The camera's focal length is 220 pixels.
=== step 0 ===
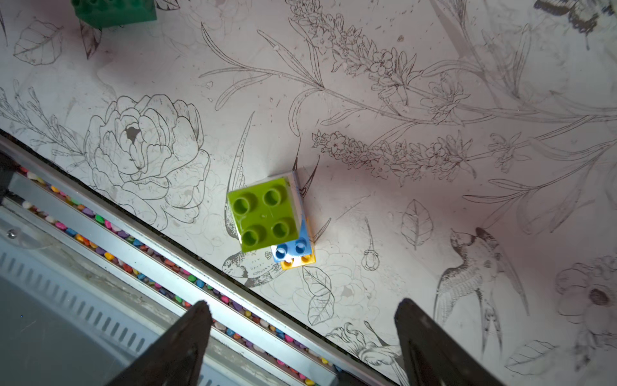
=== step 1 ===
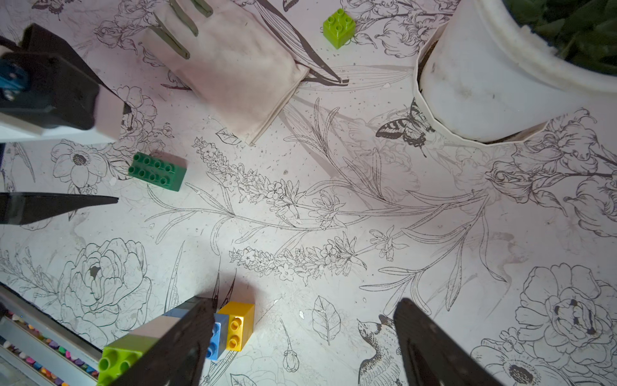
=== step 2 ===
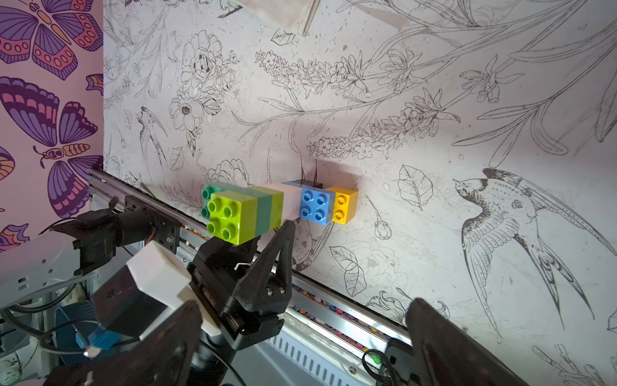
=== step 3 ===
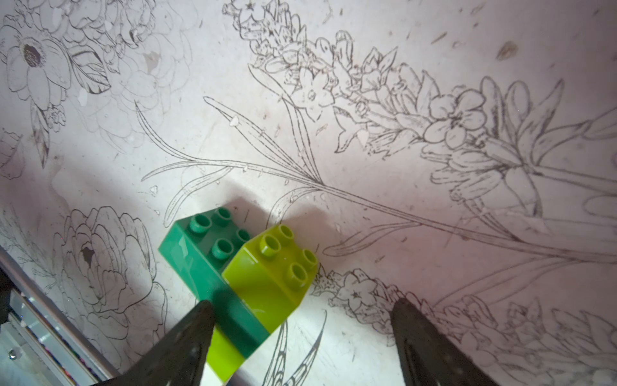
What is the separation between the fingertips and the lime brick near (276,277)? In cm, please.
~2.2 centimetres
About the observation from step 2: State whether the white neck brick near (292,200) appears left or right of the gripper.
left
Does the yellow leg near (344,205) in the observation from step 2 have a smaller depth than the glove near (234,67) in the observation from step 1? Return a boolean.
true
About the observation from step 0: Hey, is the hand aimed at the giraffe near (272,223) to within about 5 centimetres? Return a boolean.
true
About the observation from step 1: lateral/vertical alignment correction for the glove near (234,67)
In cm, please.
left by 10.1 centimetres; up by 9.5 centimetres
